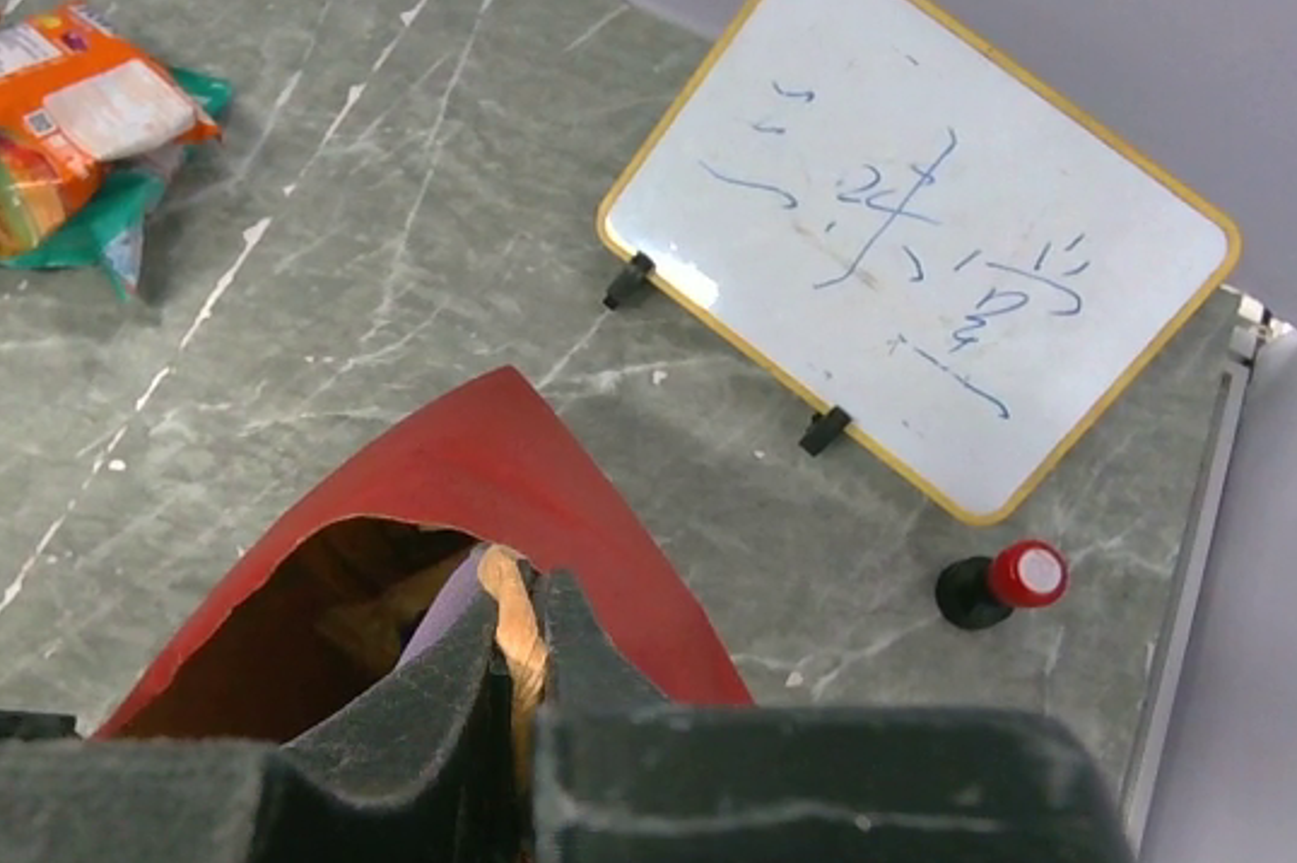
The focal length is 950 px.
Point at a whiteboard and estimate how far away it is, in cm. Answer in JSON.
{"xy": [883, 208], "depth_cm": 53.4}
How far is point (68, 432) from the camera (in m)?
0.527
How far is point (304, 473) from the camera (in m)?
0.535
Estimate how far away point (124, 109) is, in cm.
51.7
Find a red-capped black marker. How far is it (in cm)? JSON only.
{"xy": [979, 591], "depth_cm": 52.7}
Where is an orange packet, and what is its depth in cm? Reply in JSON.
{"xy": [54, 100], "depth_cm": 50.5}
